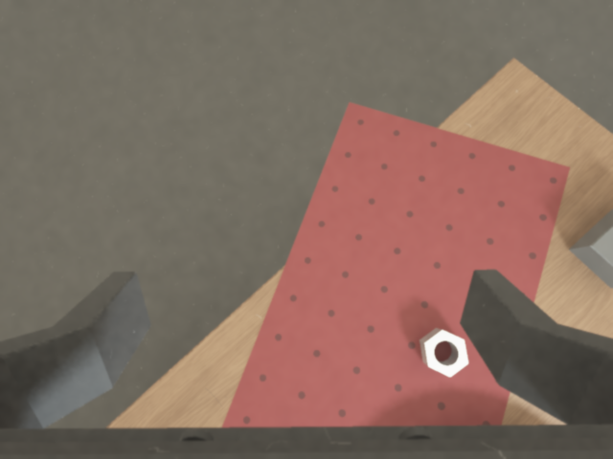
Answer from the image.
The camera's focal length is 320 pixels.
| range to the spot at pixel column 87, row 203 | 1.28 m |
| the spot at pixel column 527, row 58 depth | 1.24 m |
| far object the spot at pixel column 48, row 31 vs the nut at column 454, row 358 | the spot at pixel column 48, row 31 |
